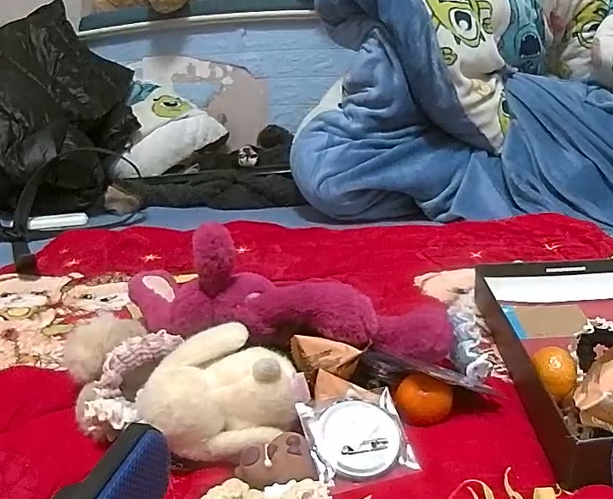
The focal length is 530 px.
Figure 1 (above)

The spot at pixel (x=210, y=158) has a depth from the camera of 139 cm.
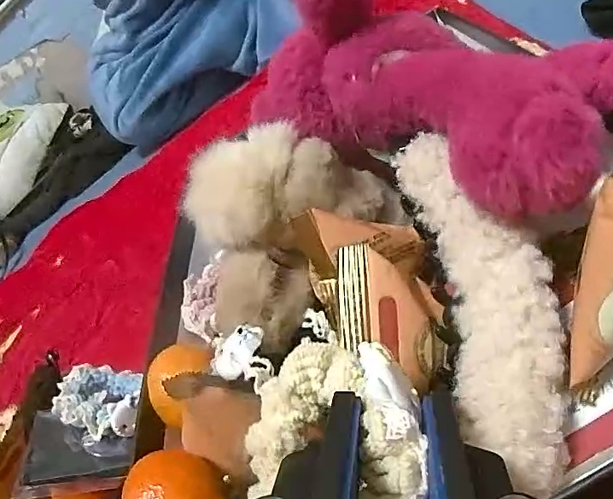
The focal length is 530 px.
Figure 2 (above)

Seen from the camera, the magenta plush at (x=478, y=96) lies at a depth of 14 cm.
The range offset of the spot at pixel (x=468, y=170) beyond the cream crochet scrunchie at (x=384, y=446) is 3 cm.
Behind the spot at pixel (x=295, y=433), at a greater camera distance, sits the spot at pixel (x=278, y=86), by 8 cm.
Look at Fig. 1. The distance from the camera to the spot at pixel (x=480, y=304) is 50 cm.
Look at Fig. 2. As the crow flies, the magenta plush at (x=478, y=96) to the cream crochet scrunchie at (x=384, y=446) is 10 cm.
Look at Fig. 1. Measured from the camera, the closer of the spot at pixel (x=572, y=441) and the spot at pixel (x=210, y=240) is the spot at pixel (x=572, y=441).
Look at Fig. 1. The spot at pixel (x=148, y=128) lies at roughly 130 cm from the camera.
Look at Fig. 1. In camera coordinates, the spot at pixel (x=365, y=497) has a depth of 27 cm.
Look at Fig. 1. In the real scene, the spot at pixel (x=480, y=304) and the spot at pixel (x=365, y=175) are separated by 48 cm, point to point.
